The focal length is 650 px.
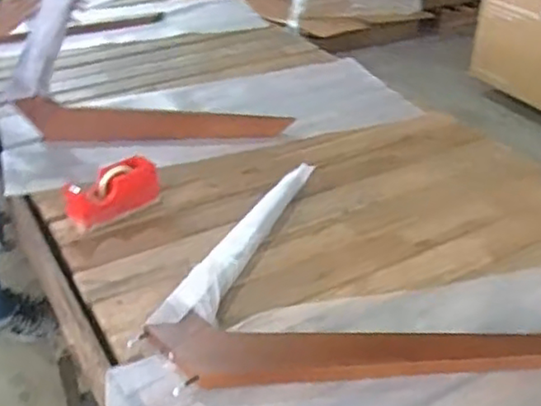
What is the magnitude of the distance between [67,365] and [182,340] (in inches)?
28.99

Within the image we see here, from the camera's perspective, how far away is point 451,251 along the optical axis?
5.193ft

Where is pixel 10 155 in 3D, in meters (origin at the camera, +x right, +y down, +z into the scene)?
(-0.715, -0.130, 1.765)

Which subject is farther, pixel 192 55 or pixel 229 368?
pixel 192 55

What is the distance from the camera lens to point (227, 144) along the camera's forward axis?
1766mm

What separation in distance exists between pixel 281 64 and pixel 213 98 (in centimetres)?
50.7

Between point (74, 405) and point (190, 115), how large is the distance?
0.915m

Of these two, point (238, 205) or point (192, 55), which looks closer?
point (238, 205)

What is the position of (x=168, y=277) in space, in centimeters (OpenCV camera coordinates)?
(-21.8, 15.9, 137.9)

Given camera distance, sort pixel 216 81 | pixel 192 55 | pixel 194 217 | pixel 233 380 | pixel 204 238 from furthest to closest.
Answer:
pixel 192 55 → pixel 216 81 → pixel 194 217 → pixel 204 238 → pixel 233 380

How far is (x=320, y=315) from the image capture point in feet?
3.843

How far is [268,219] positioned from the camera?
1.495 metres

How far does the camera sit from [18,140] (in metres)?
1.989

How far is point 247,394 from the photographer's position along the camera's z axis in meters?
1.021

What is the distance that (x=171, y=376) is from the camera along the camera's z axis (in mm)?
1090

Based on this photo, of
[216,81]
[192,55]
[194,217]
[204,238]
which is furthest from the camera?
[192,55]

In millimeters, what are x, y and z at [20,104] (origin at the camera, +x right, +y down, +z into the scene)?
(-735, -290, 1886)

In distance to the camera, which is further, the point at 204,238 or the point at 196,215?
the point at 196,215

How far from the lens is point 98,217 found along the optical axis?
1523mm

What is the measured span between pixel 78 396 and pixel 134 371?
816 millimetres

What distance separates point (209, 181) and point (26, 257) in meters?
1.146

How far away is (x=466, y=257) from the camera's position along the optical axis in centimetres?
155.8

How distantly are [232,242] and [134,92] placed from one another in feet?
3.195
